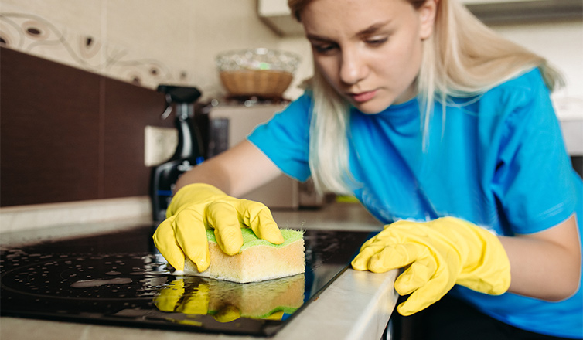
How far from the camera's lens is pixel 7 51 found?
92 centimetres

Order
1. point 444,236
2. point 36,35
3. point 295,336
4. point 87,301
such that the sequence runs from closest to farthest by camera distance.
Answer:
point 295,336
point 87,301
point 444,236
point 36,35

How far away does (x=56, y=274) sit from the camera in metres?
0.53

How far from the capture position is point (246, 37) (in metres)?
2.15

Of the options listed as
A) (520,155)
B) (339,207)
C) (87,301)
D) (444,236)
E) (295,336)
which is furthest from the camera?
(339,207)

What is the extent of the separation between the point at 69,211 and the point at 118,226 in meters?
0.13

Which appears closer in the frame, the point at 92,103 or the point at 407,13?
the point at 407,13

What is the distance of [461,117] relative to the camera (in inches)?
37.4

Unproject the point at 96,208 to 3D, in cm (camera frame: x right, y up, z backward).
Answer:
(-51, -10, -119)

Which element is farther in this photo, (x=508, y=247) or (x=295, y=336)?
(x=508, y=247)

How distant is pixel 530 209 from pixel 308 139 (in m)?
0.56

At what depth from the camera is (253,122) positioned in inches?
63.2

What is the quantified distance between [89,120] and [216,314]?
36.0 inches

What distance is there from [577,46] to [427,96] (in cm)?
152

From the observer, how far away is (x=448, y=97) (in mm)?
958

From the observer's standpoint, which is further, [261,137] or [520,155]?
[261,137]

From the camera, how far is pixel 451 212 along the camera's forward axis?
1.00 m

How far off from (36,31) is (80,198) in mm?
400

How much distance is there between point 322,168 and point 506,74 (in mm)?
443

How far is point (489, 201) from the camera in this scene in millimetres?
904

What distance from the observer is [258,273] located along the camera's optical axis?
1.71ft

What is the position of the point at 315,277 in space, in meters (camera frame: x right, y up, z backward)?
(0.03, -0.13, -0.53)

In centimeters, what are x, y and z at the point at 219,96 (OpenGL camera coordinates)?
(-30, 30, -188)
